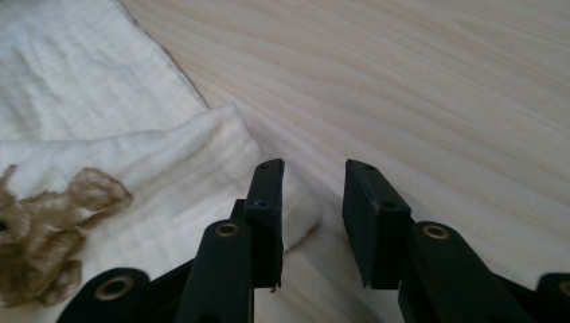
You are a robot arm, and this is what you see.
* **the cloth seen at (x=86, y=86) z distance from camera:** 15.8 centimeters
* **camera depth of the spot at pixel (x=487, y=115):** 12.8 centimeters
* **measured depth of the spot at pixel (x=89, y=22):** 18.0 centimeters
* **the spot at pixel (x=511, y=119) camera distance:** 12.6 centimeters
